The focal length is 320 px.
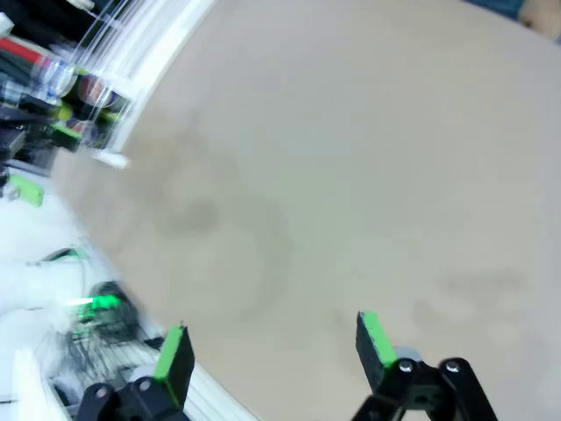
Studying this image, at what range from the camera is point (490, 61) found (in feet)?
0.890

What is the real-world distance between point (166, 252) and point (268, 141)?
0.205 m

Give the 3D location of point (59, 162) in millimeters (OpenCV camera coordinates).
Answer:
(-536, -131, 628)

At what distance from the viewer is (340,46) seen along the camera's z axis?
35.1 centimetres

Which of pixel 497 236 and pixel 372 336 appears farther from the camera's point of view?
pixel 497 236

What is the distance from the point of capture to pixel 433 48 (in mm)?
302

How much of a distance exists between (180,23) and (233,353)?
539 mm

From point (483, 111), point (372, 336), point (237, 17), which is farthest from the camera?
point (237, 17)

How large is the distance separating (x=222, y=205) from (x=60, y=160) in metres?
0.531

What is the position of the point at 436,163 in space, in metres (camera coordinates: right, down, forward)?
(0.154, -0.053, 0.288)

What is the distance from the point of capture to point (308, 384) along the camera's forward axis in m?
0.309

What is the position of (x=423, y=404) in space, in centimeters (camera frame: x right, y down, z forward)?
(4.9, 6.5, 8.8)

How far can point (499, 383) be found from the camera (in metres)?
0.224

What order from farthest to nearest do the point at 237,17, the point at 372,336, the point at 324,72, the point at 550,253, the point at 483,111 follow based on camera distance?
the point at 237,17
the point at 324,72
the point at 483,111
the point at 550,253
the point at 372,336

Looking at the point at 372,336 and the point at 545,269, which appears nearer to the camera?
the point at 372,336

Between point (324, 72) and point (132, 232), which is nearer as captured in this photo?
point (324, 72)

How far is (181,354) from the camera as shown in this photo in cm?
11.5

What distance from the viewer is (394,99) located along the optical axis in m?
0.314

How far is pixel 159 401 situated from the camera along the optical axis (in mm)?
81

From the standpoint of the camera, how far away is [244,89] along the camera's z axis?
40.1 centimetres

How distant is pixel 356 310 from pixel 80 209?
54.0cm

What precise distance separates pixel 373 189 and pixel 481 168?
115 mm

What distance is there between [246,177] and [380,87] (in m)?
0.189
